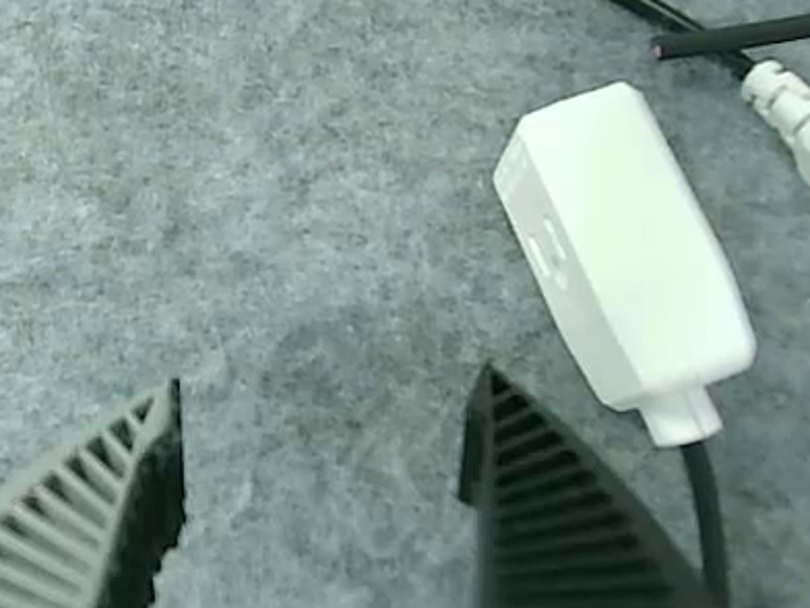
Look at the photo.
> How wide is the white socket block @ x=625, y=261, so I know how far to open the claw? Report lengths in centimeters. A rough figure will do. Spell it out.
Three centimetres
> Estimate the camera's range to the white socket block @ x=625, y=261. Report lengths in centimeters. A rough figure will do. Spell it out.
Fourteen centimetres
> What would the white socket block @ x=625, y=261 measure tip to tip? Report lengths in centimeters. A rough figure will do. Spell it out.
Six centimetres
